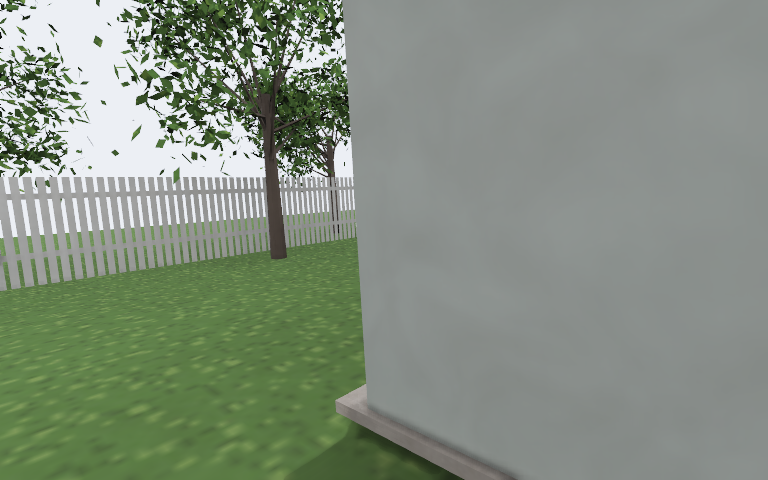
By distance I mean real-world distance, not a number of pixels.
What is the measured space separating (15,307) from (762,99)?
5.745m

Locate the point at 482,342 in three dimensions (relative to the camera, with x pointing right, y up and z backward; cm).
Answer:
(28.7, -29.9, -112.7)

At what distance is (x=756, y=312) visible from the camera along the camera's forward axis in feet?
2.354

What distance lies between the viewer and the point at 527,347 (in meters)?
1.033

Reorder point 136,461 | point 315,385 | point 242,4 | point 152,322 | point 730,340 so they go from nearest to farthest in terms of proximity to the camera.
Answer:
1. point 730,340
2. point 136,461
3. point 315,385
4. point 152,322
5. point 242,4

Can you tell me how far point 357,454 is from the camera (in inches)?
56.27

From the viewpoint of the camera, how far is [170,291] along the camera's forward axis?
4439 mm

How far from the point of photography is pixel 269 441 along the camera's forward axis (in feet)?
5.041

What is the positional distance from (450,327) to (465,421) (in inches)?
11.67

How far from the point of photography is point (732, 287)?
73.7 centimetres

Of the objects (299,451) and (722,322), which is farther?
(299,451)

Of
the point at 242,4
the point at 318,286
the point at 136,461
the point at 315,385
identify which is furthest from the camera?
the point at 242,4

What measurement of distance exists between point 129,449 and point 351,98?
1.614 m

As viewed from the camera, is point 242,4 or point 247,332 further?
point 242,4

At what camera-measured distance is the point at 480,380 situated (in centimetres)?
114.6

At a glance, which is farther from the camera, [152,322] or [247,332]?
[152,322]

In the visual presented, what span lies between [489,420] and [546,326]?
0.361 metres

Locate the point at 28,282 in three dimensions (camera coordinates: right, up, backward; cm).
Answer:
(-480.7, -57.5, -523.1)

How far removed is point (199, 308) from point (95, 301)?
1.459 m

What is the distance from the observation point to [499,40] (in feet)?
3.242

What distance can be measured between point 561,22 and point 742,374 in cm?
81.9

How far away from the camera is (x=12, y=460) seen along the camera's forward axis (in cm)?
150.5

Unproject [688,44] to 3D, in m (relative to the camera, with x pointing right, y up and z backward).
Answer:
(0.582, 0.373, -0.739)
